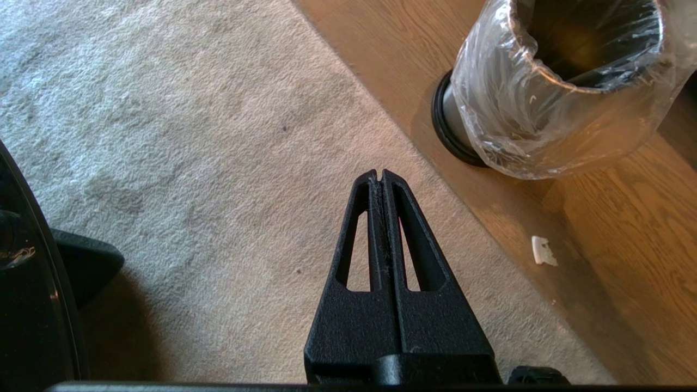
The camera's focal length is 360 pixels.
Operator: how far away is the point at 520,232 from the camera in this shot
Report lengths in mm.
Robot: 703 mm from the camera.
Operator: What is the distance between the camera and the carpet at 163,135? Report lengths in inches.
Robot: About 28.0 in.
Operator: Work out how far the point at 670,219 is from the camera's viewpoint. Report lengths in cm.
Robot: About 71.6 cm.
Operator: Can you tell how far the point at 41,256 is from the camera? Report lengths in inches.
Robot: Roughly 9.8 in.
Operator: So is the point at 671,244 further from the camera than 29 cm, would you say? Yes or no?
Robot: Yes
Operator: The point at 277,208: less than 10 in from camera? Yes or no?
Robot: No
